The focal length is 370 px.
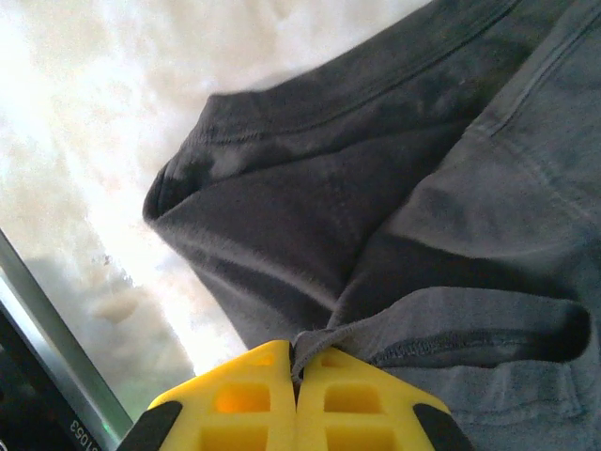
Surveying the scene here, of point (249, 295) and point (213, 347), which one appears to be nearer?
point (249, 295)

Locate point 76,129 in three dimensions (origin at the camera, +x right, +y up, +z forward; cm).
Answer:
(-9.2, 4.2, 15.5)

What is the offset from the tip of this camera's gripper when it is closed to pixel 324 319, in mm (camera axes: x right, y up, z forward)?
(12, -4, 61)

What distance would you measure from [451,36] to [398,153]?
0.059 metres

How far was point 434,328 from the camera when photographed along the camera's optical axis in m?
0.134

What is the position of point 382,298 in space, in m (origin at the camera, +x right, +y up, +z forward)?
(0.035, -0.028, 0.146)

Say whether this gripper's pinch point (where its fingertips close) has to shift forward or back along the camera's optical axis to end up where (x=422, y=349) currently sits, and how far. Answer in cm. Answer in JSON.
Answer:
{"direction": "forward", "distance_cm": 3.8}

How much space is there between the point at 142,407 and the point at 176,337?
0.038 m

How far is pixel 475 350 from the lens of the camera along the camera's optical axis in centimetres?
13.8

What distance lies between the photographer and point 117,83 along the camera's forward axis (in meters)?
0.155

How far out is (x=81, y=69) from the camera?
0.500 ft

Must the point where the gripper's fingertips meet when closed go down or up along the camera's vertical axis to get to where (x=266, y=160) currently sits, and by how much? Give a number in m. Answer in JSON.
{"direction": "up", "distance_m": 0.063}

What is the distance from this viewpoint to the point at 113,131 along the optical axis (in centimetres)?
15.7

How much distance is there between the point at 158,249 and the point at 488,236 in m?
0.144

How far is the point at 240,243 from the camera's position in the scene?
0.466ft

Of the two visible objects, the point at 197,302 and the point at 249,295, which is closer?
the point at 249,295

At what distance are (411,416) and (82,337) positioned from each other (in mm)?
158

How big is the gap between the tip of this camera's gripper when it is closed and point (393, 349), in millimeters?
48

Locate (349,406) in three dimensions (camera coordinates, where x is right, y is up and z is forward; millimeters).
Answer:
(11, -35, 73)

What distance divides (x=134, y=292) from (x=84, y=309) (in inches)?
0.92

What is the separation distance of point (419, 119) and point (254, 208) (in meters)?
0.086

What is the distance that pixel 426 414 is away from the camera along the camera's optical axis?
6.0cm

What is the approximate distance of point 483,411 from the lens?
0.457ft

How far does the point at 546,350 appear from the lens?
146mm
